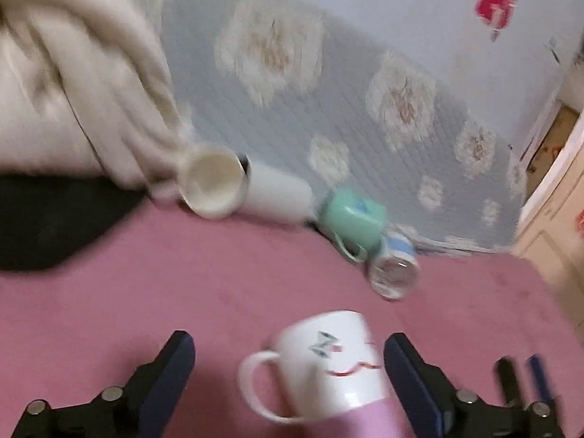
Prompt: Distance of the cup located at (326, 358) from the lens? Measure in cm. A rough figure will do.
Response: 19 cm

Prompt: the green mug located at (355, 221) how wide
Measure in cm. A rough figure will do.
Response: 10 cm

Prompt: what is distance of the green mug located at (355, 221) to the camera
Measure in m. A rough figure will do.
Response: 0.43 m

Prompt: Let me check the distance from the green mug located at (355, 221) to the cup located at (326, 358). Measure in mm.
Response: 279 mm

